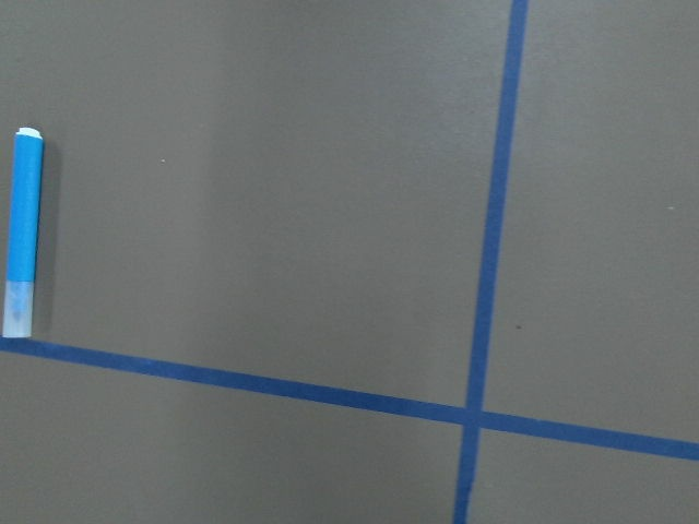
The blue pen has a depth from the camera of 32.1 cm.
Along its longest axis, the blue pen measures 13.4 cm.
